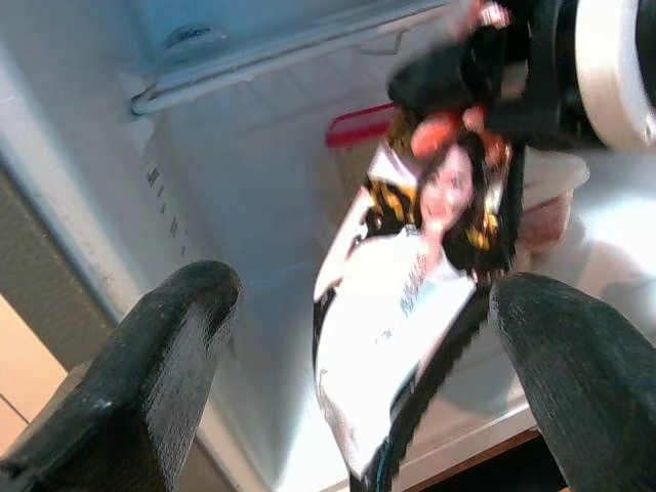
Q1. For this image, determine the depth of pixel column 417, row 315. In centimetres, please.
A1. around 15.3 cm

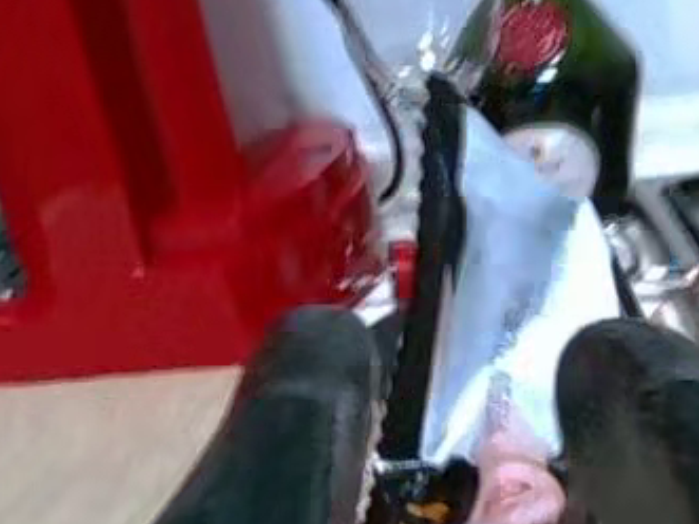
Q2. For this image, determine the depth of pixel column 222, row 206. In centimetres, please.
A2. around 37.2 cm

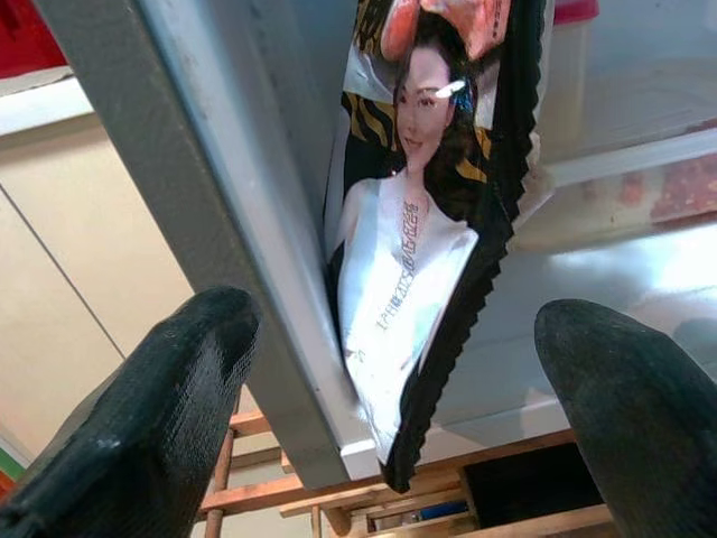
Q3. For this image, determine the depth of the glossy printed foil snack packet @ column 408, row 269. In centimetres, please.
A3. around 14.3 cm

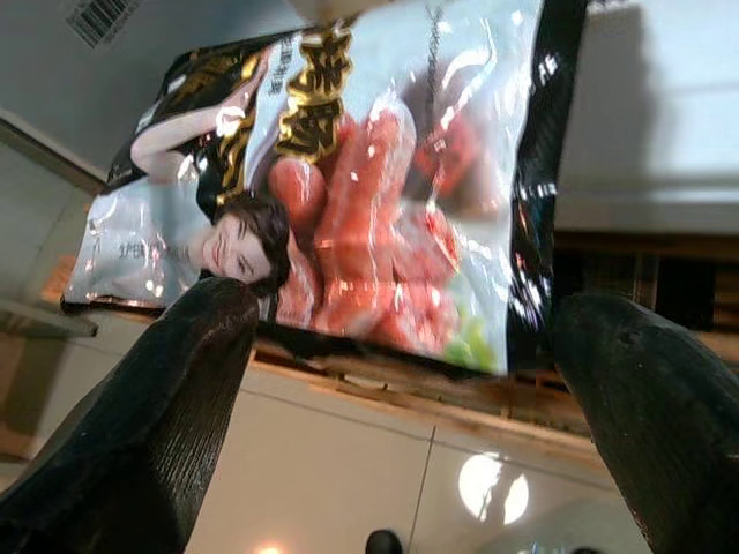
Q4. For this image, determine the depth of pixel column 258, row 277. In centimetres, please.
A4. around 14.4 cm

